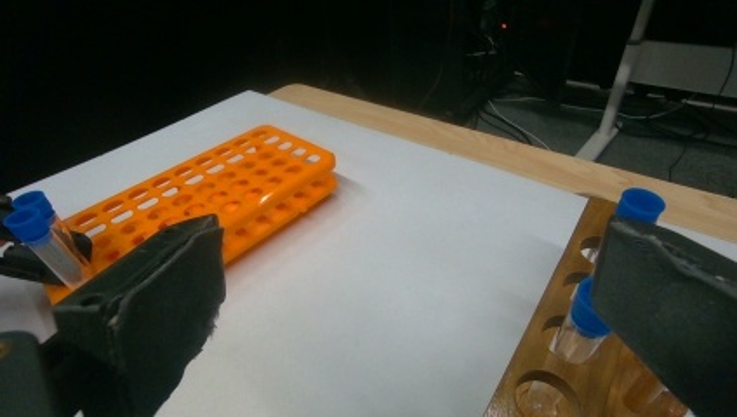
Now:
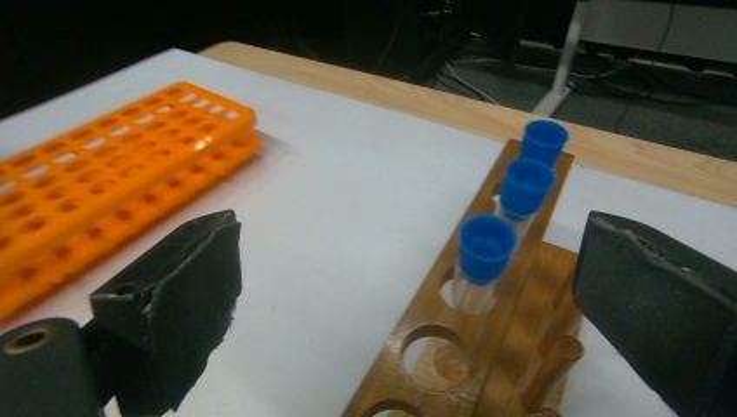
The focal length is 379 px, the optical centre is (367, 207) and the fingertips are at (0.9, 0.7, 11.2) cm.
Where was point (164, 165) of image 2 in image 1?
[256, 203]
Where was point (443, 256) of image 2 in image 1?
[542, 306]
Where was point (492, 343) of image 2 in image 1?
[599, 392]
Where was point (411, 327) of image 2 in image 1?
[520, 371]
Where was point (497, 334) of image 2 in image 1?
[603, 385]
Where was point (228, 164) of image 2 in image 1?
[309, 202]
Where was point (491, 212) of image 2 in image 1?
[582, 267]
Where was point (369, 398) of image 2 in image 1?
out of view
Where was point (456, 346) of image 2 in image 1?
[560, 392]
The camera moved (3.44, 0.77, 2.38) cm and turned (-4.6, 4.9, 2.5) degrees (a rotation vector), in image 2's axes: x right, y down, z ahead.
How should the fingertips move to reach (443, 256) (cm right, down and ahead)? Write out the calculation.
Same point in image 1: (542, 306)
Lens distortion: small
Corrected for the turn = (542, 306) rotated by (4.6, -4.9, -2.5) degrees = (505, 265)
Disparity in x = 505 − 443 = 62 px
Pixels from centre = 505 − 367 = 138 px
Depth = (focal length × move right − pixels from centre × move ahead) ÷ disparity = (379 × 3.44 − 138 × 2.38) ÷ 62 = (1303.76 − 328.44) ÷ 62 = 975.32 ÷ 62 = 15.7 cm
Right of the camera = (x − centre x) × depth ÷ focal length = (443 − 367) × 15.7 ÷ 379 = 3.1 cm
Down from the camera = (y − centre y) × depth ÷ focal length = (256 − 207) × 15.7 ÷ 379 = 2.0 cm
Offset = (right, down, depth) − fingertips = (3.1, 2.0, 15.7) − (0.9, 0.7, 11.2) = (2.2, 1.3, 4.5) cm
Between the fingers? no
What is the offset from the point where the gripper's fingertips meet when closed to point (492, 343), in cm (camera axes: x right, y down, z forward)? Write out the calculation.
Same point in image 1: (599, 392)
Lens distortion: small
Corrected for the turn = (599, 392) rotated by (4.6, -4.9, -2.5) degrees = (556, 340)
Disparity in x = 556 − 492 = 64 px
Pixels from centre = 556 − 367 = 189 px
Depth = (focal length × move right − pixels from centre × move ahead) ÷ disparity = (379 × 3.44 − 189 × 2.38) ÷ 64 = (1303.76 − 449.82) ÷ 64 = 853.94 ÷ 64 = 13.3 cm
Right of the camera = (x − centre x) × depth ÷ focal length = (492 − 367) × 13.3 ÷ 379 = 4.4 cm
Down from the camera = (y − centre y) × depth ÷ focal length = (343 − 207) × 13.3 ÷ 379 = 4.8 cm
Offset = (right, down, depth) − fingertips = (4.4, 4.8, 13.3) − (0.9, 0.7, 11.2) = (3.5, 4.1, 2.1) cm
Between the fingers? no
